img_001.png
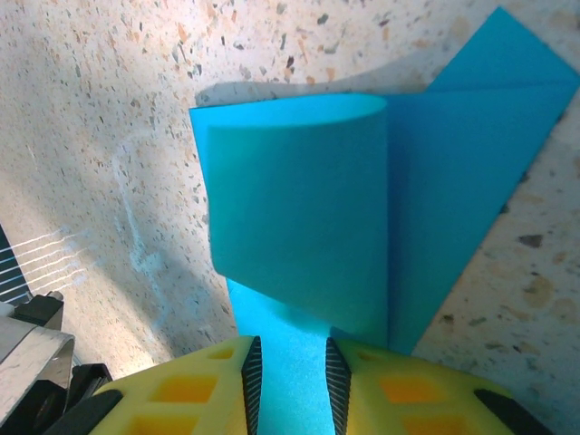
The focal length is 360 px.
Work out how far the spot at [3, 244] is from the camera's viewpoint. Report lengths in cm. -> In camera coordinates, the spot at [3, 244] has a depth of 57.6 cm.
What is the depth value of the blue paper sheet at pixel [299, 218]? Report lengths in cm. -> The z-distance from the camera to the blue paper sheet at pixel [299, 218] is 7.8 cm.
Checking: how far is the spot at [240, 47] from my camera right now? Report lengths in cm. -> The depth of the spot at [240, 47] is 7.7 cm.
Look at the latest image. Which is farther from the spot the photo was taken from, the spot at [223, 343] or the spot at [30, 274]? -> Out of the spot at [223, 343] and the spot at [30, 274], the one further from the camera is the spot at [30, 274].
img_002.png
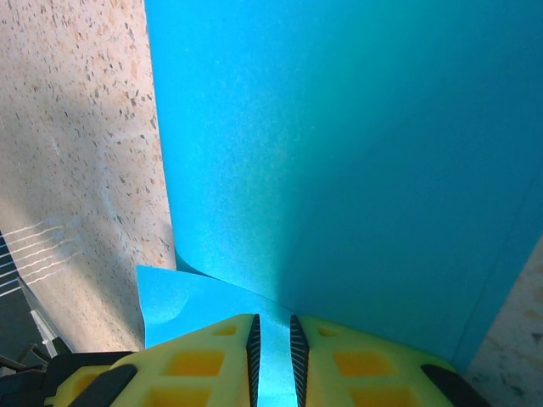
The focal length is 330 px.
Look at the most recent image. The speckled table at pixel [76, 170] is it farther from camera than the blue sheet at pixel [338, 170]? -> Yes
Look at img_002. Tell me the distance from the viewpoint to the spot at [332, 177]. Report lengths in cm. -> The spot at [332, 177] has a depth from the camera of 6.8 cm.
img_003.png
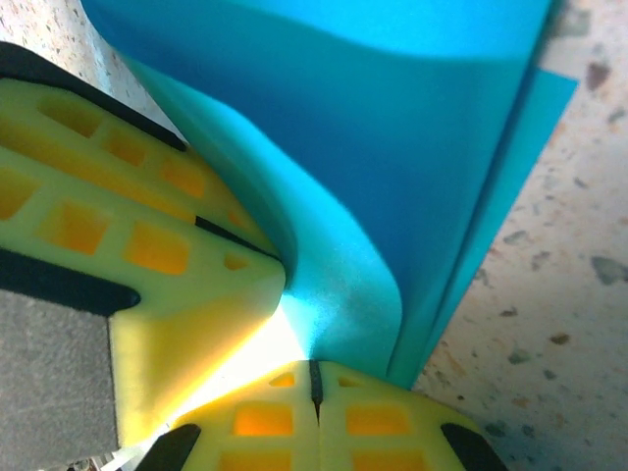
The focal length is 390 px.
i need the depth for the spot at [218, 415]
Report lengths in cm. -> From the look of it, the spot at [218, 415] is 6.5 cm from the camera.
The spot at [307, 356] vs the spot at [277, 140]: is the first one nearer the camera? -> No
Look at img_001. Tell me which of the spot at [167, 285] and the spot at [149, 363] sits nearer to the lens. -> Between the spot at [167, 285] and the spot at [149, 363], the lens is nearest to the spot at [167, 285].
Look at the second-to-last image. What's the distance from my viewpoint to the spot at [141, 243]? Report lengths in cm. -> From the lens, the spot at [141, 243] is about 15.1 cm away.
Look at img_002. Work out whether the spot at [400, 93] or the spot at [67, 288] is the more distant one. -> Ranking the spot at [400, 93] and the spot at [67, 288] by depth, the farther comes out as the spot at [67, 288].
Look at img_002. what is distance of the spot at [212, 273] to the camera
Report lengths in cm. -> The spot at [212, 273] has a depth from the camera of 11.2 cm.
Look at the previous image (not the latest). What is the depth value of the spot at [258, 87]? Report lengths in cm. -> Measured from the camera, the spot at [258, 87] is 7.3 cm away.
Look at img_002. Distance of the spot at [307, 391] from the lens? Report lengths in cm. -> The scene depth at the spot at [307, 391] is 7.1 cm.
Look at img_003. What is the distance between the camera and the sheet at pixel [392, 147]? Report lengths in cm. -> The image puts the sheet at pixel [392, 147] at a depth of 5.6 cm.
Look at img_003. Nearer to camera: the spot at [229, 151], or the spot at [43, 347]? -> Looking at the spot at [229, 151] and the spot at [43, 347], what sits nearer the lens is the spot at [43, 347].
